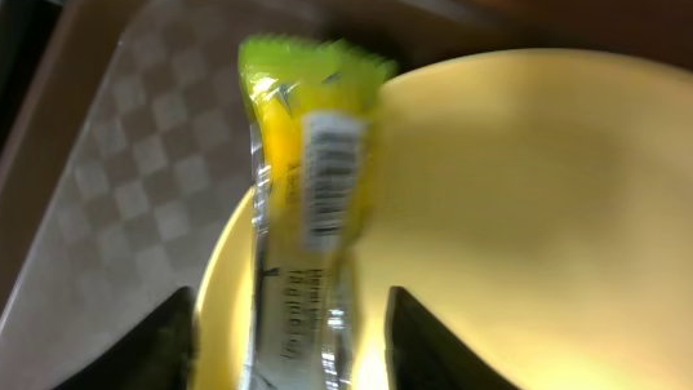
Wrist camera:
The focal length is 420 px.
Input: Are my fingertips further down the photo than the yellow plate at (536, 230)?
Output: yes
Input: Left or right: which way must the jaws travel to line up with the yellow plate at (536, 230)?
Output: right
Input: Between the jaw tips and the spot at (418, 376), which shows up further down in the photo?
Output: the spot at (418, 376)
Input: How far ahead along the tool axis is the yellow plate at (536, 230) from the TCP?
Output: approximately 35 mm
